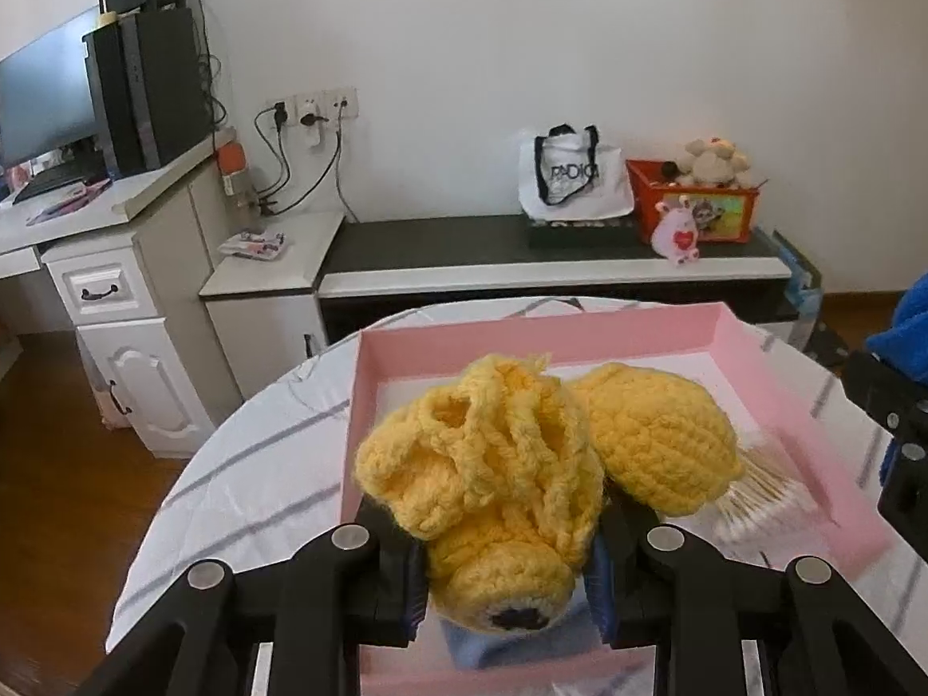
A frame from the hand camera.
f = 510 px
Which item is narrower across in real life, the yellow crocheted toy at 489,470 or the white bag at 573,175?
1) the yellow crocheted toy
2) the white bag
1
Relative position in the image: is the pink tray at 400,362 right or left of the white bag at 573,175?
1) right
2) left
2
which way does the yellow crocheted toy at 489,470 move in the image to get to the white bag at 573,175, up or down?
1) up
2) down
1
